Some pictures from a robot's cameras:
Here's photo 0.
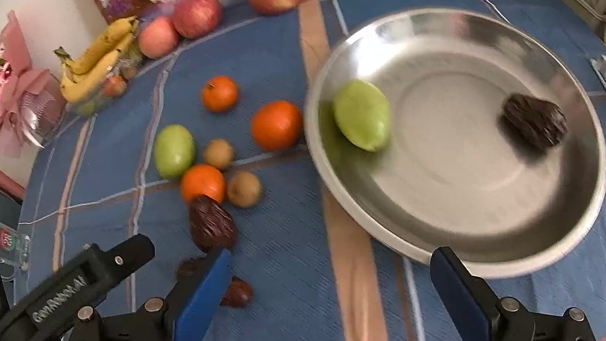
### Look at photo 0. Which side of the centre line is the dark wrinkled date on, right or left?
left

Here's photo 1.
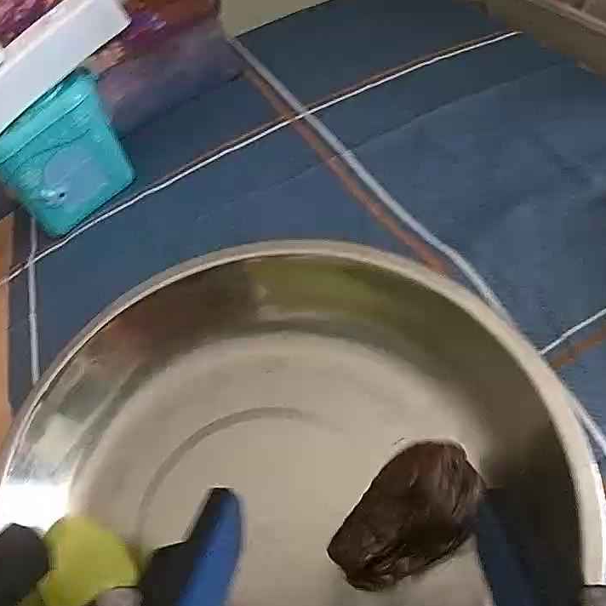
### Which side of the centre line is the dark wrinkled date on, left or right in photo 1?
right

